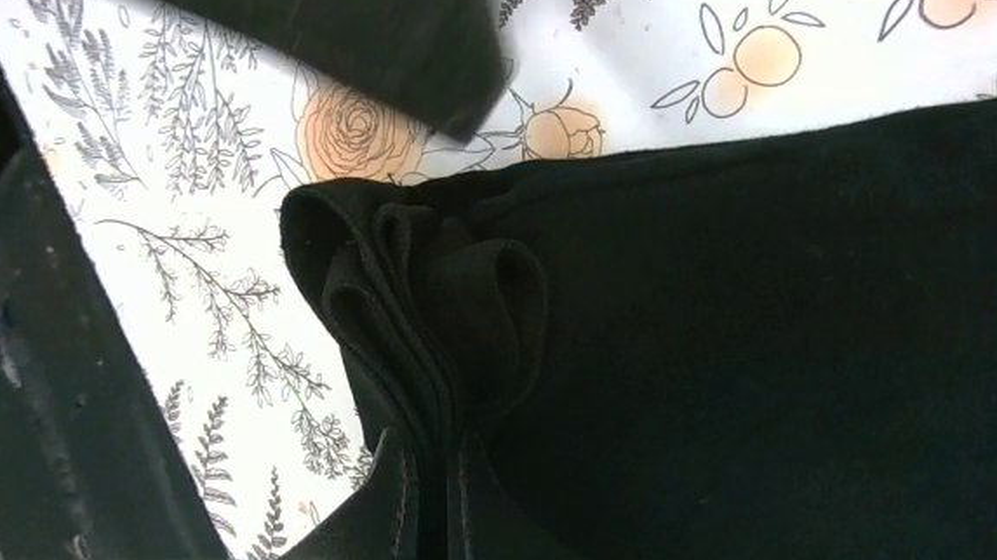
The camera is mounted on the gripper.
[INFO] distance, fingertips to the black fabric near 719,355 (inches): 2.4
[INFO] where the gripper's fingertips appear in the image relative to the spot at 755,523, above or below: above
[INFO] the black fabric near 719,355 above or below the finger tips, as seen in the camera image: above
